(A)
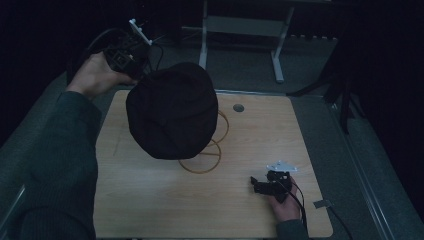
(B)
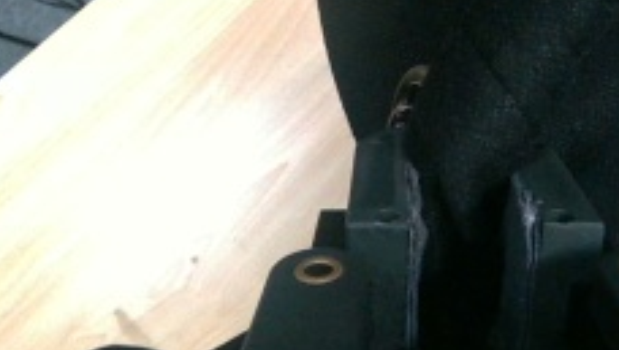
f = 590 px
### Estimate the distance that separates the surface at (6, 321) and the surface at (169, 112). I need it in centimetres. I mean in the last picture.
The Euclidean distance from the surface at (6, 321) to the surface at (169, 112) measures 18.1 cm.

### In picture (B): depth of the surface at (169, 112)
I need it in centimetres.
The depth of the surface at (169, 112) is 44.4 cm.

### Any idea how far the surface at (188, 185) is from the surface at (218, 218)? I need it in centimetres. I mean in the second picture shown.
In the real scene, the surface at (188, 185) and the surface at (218, 218) are separated by 3.2 cm, point to point.

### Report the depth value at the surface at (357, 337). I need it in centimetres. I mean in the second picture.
The picture puts the surface at (357, 337) at a depth of 6.4 cm.

